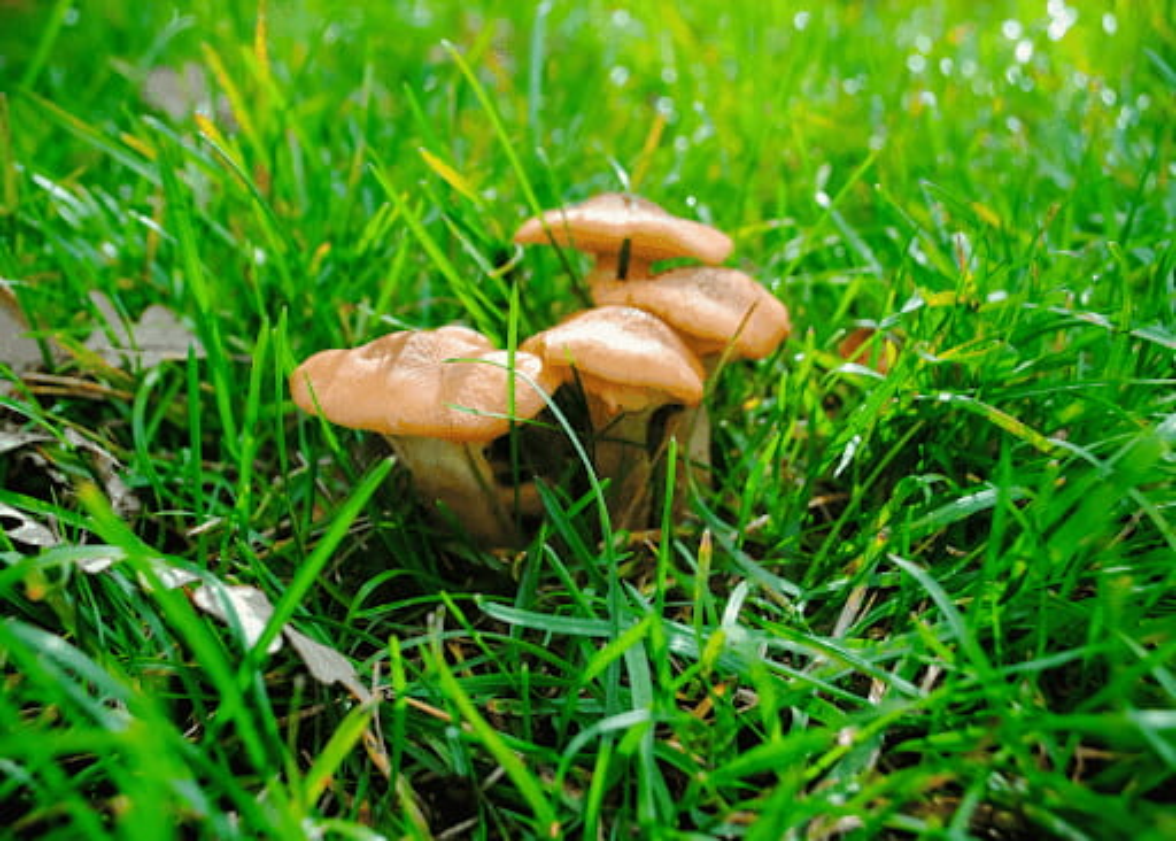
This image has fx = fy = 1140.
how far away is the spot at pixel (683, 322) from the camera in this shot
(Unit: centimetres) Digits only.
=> 29.5
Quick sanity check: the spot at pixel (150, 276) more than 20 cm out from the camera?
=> yes
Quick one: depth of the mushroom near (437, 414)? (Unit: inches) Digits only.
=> 10.3
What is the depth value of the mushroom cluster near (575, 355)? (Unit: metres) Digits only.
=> 0.271
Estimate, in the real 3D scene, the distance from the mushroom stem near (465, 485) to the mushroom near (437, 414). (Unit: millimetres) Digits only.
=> 42
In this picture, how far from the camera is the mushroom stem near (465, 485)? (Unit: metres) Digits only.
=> 0.300
